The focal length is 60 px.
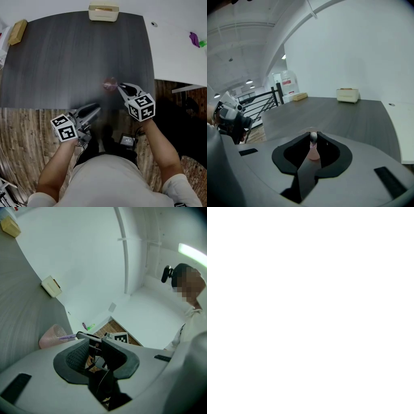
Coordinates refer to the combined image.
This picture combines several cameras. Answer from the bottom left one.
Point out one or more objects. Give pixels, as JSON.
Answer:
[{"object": "toothbrush", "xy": [66, 337]}]

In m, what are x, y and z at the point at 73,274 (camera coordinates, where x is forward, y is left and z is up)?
(0.596, 0.337, 0.429)

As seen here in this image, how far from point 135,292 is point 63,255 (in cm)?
187.9

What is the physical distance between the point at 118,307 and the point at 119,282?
1.953ft

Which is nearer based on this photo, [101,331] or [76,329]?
[76,329]

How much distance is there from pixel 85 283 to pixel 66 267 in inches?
12.50

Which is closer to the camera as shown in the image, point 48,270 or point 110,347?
point 110,347

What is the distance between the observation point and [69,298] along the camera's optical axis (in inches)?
29.24

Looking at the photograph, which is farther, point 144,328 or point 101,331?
point 101,331

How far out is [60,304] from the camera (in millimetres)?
643

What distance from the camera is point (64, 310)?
2.161 ft

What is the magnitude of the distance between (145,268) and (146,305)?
0.98 metres

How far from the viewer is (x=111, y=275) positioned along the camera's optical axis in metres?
0.94

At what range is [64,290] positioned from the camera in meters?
0.64

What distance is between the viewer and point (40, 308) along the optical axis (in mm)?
248

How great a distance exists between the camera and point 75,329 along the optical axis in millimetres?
613

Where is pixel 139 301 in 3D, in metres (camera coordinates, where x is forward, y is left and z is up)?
(1.485, -0.934, 0.217)

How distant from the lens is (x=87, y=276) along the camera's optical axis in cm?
71.8
